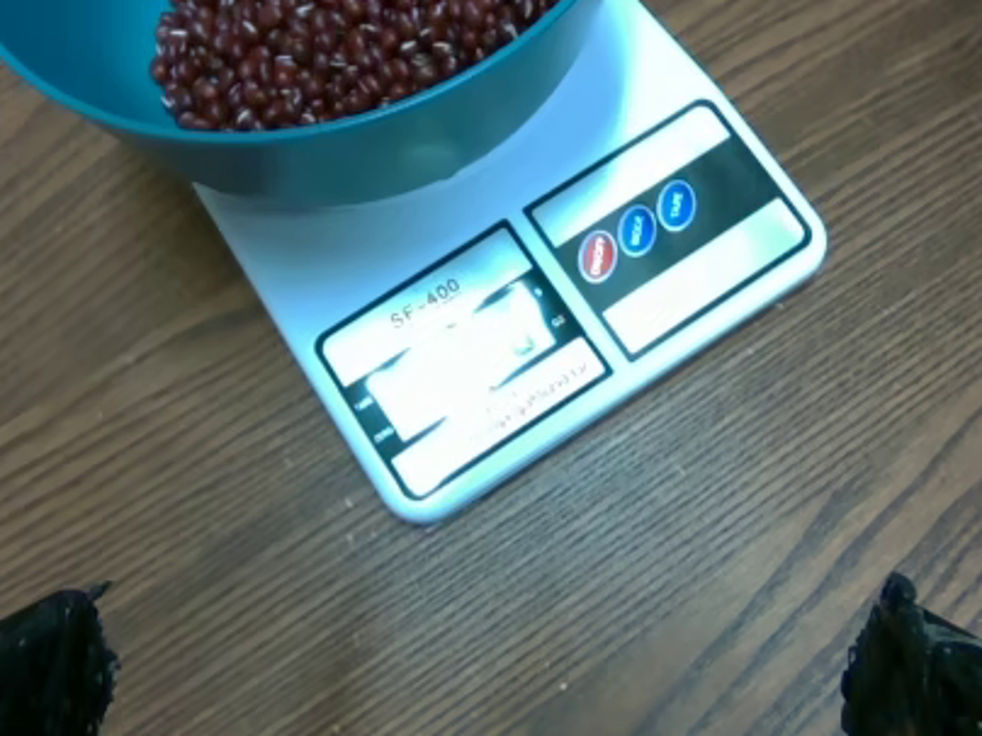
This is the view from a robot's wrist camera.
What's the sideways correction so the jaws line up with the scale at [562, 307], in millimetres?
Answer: 20 right
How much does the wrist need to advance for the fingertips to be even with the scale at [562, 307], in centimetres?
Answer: 14.2
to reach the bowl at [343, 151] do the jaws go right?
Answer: Nope.
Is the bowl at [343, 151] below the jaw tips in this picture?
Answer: Nope.
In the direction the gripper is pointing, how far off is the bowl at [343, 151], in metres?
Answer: 0.096
